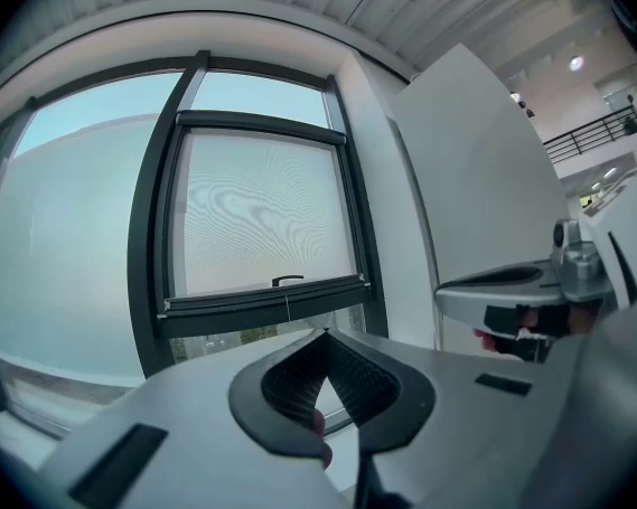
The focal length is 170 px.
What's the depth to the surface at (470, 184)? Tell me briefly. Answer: 35.8 centimetres, roughly.
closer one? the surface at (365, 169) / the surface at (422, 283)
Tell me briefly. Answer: The surface at (422, 283), it seems.
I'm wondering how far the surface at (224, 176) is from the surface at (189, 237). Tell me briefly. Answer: About 29.6 centimetres.
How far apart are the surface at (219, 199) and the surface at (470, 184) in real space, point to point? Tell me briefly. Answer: Looks like 87.5 centimetres.
